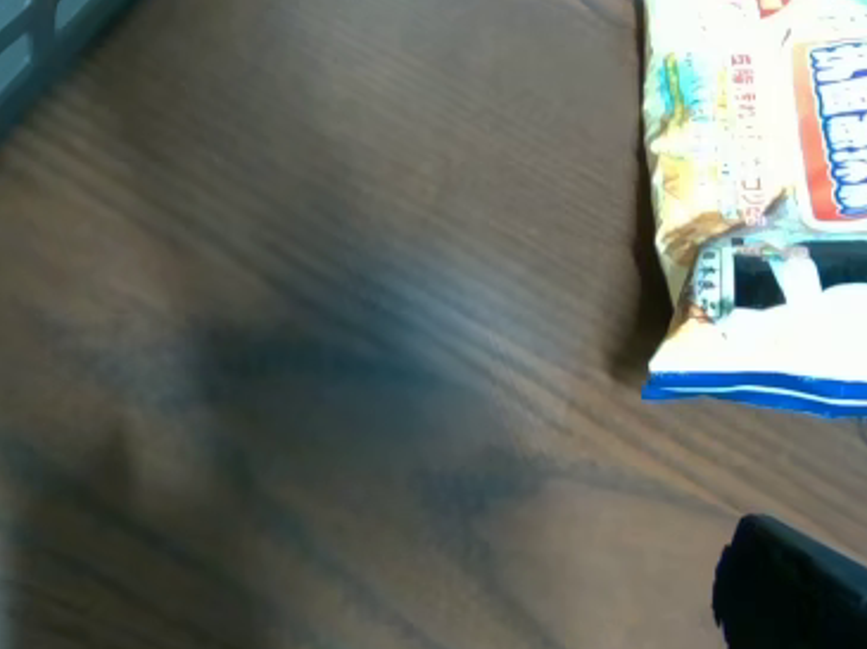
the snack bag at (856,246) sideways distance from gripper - 14.9cm to the right.
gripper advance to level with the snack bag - 13.3cm.
